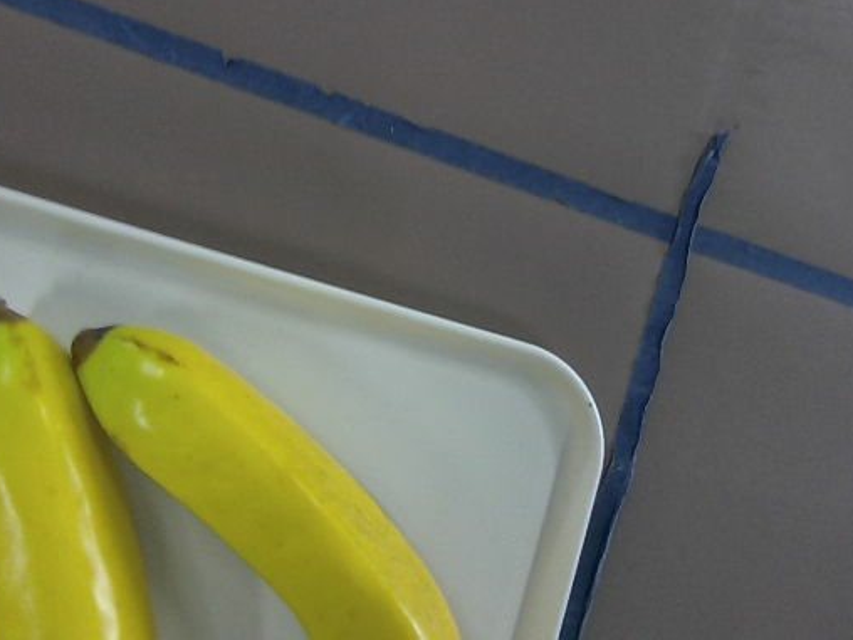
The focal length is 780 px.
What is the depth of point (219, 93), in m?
0.249
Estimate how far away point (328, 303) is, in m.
0.246
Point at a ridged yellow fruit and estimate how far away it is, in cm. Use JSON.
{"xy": [187, 420], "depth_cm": 20.3}
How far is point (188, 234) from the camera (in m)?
0.244
